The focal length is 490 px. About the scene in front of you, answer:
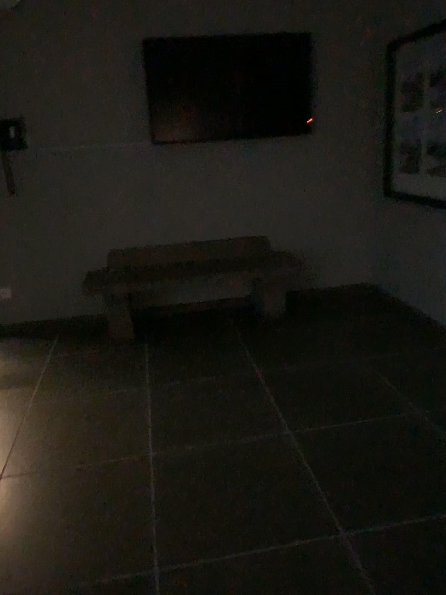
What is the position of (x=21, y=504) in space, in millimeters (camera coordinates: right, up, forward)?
(-851, -902, 2086)

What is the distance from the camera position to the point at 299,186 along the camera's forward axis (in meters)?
4.14

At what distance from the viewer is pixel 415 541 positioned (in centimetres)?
175

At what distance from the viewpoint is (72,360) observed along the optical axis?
3449mm

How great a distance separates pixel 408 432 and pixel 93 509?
1486 millimetres

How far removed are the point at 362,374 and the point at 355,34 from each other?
266 centimetres

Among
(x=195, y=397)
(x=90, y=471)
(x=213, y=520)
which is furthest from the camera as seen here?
(x=195, y=397)

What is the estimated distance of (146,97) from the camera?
372cm

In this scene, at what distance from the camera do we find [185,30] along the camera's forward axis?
3643 mm

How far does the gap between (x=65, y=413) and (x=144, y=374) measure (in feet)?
1.90

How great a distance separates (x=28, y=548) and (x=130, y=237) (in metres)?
2.60

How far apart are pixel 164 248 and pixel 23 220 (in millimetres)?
1126

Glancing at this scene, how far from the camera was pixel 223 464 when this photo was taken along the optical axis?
2.24m

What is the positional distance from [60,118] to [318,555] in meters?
3.36

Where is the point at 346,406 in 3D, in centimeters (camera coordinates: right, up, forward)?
(66, -62, 263)

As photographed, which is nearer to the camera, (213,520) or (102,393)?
(213,520)

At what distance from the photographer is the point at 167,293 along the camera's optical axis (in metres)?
3.81

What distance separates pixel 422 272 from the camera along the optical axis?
360cm

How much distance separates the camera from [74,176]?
3.85 meters

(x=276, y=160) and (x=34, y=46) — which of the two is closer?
(x=34, y=46)

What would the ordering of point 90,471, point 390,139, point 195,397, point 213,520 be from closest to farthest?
point 213,520 < point 90,471 < point 195,397 < point 390,139

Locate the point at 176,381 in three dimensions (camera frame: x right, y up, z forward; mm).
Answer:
(-281, -557, 3047)

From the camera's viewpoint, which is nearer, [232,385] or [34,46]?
[232,385]
